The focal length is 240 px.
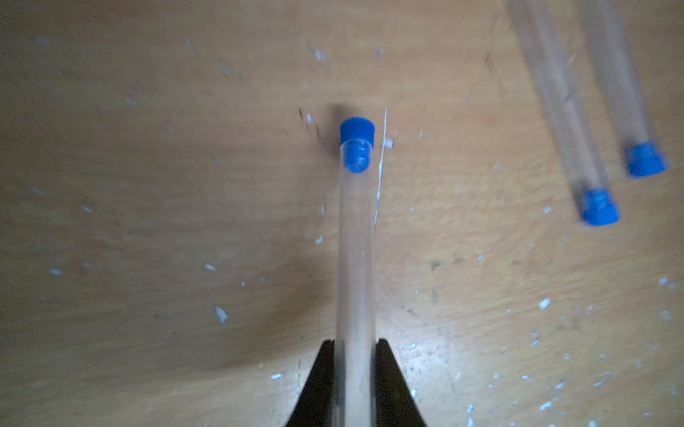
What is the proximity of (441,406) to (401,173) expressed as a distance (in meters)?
0.123

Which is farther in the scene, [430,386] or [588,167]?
[588,167]

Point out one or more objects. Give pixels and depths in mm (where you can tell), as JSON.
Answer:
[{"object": "held tube", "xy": [355, 258]}, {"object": "stopper", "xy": [357, 136], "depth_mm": 105}]

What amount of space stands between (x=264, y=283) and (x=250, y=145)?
0.197ft

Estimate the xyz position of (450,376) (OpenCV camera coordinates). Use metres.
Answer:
(0.057, 0.085, 0.136)

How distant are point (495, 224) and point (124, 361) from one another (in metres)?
0.192

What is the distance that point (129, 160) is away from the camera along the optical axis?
9.9 cm

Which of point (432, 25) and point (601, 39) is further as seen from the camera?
point (601, 39)

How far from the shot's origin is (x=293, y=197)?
0.115 meters

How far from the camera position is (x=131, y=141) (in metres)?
0.099

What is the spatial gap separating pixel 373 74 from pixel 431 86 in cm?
3.4

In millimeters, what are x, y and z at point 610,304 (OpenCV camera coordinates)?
(183, 58, 168)

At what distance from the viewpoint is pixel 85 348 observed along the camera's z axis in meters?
0.095

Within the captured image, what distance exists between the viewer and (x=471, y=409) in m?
0.140

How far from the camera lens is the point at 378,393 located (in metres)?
0.077

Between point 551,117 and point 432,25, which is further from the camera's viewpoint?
point 551,117

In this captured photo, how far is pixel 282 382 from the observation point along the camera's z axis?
113 millimetres

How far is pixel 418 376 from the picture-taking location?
0.131 metres
